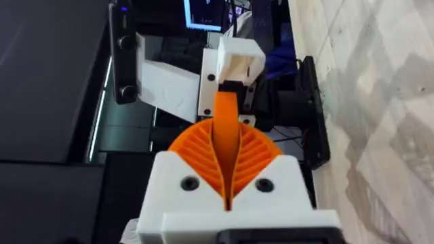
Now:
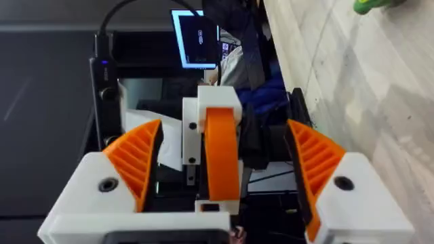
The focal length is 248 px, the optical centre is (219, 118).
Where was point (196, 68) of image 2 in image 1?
[200, 29]
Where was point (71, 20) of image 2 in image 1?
out of view
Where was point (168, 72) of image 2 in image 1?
[169, 32]
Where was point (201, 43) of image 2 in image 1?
[208, 2]
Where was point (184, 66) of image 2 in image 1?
[188, 25]
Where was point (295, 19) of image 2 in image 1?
out of view
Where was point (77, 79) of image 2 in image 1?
[76, 30]
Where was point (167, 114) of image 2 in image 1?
[183, 68]
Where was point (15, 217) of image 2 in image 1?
[14, 162]
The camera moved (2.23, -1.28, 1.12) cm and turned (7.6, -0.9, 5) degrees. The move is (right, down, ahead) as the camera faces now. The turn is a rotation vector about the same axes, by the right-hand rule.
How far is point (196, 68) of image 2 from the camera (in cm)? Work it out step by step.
Match in image 1: (200, 29)
Lens distortion: small
Corrected for the turn = (200, 29) rotated by (-7.6, 0.9, -5) degrees = (199, 66)
Shift in x = 199 − 196 = 3 px, too small to triangulate
Depth ≈ 200.1 cm
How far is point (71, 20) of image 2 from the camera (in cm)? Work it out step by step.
Match in image 1: out of view, so can't triangulate
Depth ≈ 263.3 cm
